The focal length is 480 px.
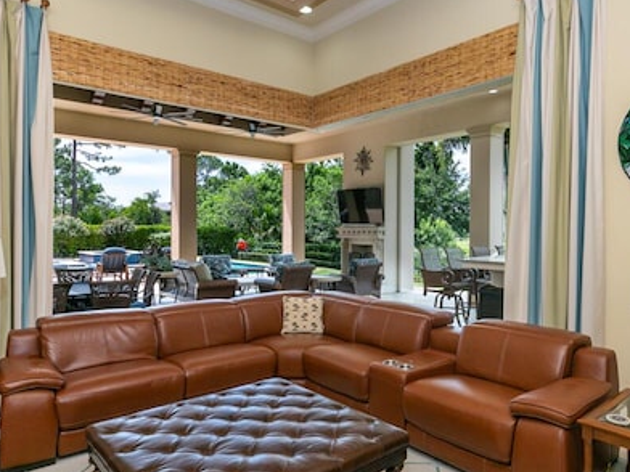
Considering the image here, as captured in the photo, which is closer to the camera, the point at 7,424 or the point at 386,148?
the point at 7,424

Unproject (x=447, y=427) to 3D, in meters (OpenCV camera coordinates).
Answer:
(0.77, 1.10, 2.69)

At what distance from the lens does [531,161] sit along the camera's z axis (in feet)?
12.7

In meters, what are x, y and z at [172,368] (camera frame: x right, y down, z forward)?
(-1.01, 0.95, 3.55)

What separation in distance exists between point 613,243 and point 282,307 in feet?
9.56

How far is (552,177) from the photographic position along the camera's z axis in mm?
3750

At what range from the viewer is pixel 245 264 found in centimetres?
1129

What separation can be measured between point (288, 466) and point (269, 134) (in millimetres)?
6720

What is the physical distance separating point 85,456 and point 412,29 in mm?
4835

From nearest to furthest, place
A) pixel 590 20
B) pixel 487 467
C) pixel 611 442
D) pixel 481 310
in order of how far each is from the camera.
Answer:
pixel 611 442 < pixel 487 467 < pixel 590 20 < pixel 481 310

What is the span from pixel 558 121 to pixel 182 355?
3.57 metres

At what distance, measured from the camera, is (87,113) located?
9371 mm

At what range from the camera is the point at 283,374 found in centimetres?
395

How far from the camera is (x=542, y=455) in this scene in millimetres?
2262

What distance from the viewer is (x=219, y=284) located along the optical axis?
680 centimetres

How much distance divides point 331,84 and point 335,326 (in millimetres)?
3365

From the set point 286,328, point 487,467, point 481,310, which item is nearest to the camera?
point 487,467

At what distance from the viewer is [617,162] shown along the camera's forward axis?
11.2 feet

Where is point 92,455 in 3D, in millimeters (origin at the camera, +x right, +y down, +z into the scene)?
(-1012, 1011, 2306)

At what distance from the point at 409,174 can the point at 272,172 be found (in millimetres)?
6449

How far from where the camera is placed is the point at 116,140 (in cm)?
962

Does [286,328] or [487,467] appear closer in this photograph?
[487,467]

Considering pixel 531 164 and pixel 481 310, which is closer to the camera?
pixel 531 164
